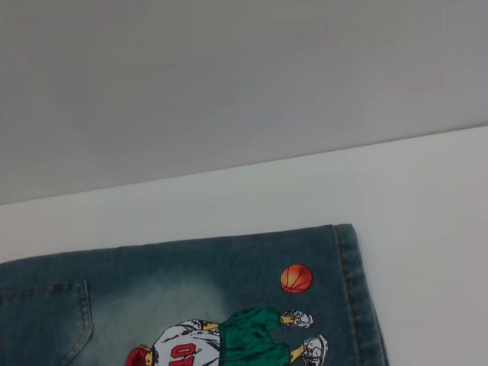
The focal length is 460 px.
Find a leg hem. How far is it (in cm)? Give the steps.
Position in the image: (354, 290)
Endpoints: (347, 298), (369, 294)
Apparent span = √((369 − 347)² + (298 − 294)²) = 22 px
True span ≈ 1.8 cm
Distance from the camera = focal length × true span ÷ apparent span = 460 × 1.8 ÷ 22 = 37.6 cm
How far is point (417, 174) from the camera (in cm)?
44.4
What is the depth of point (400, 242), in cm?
39.2
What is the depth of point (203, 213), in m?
0.499
